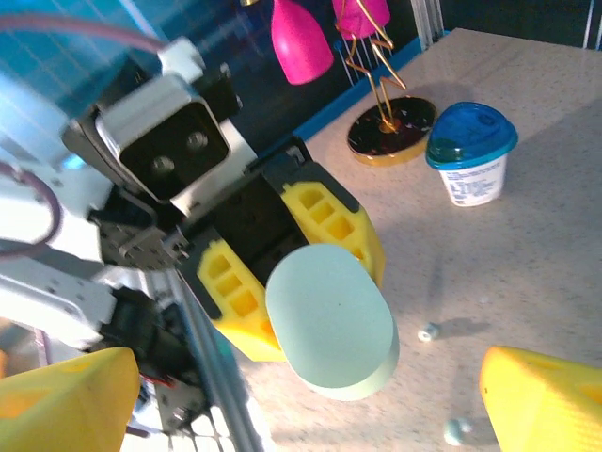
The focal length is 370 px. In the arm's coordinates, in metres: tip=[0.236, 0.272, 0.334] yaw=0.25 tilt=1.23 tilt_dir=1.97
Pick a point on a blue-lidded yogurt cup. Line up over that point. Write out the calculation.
Blue-lidded yogurt cup: at (473, 137)
Where the gripper would land: below the picture
Offset right in the picture ≈ 0.117 m
Offset up in the picture ≈ 0.324 m
Picture right, in the arm's axes = (cos(yaw), sin(yaw)) = (cos(0.25), sin(0.25)) = (0.969, 0.247)
Picture up, in the arm's axes = (-sin(yaw), cos(yaw)) = (-0.247, 0.969)
Move = offset right × picture right + offset up × picture up = 0.117 × (0.969, 0.247) + 0.324 × (-0.247, 0.969) = (0.033, 0.343) m
Target = tip + move = (0.236, 0.272) + (0.033, 0.343) = (0.269, 0.615) m
Distance to move = √(0.033² + 0.343²) = 0.345 m
Already lined up (within 0.02 m)? 0.345 ≥ 0.02, so no
